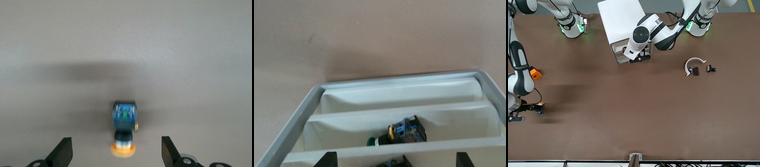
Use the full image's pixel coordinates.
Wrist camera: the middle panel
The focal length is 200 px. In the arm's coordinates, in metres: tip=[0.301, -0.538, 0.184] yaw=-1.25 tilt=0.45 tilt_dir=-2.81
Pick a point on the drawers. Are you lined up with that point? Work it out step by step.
Drawers: pixel (398, 117)
Where the gripper would land: (402, 65)
Offset right in the picture ≈ -0.006 m
Offset up in the picture ≈ -0.036 m
Picture right, in the arm's axes = (cos(yaw), sin(yaw)) = (cos(-1.25), sin(-1.25)) = (0.315, -0.949)
Picture up, in the arm's axes = (-sin(yaw), cos(yaw)) = (0.949, 0.315)
Move = offset right × picture right + offset up × picture up = -0.006 × (0.315, -0.949) + (-0.036) × (0.949, 0.315) = (-0.036, -0.006) m
Goal = tip + move = (0.301, -0.538) + (-0.036, -0.006) = (0.265, -0.544) m
Length of the move = √((-0.036)² + (-0.006)²) = 0.036 m
Lined up (within 0.02 m)? 0.036 ≥ 0.02, so no
